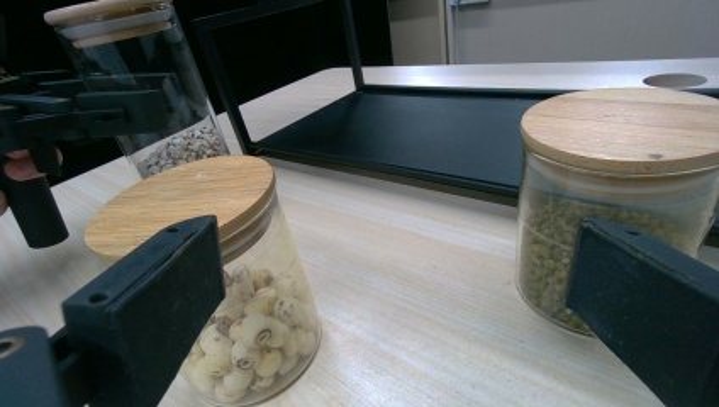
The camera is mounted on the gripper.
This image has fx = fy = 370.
Distance of the green-bean jar at (619, 195) relative to the white-bean jar at (261, 324)? In cm, please. No need to be exact. Digits only.
Answer:
13
Q: distance between point (355, 326) and point (514, 77)? In cm, please. No need to be exact. Digits only.
Answer:
44
Is the green-bean jar at (619, 195) nearer the camera than point (555, 234), or is it the reverse?
Answer:
green-bean jar at (619, 195)
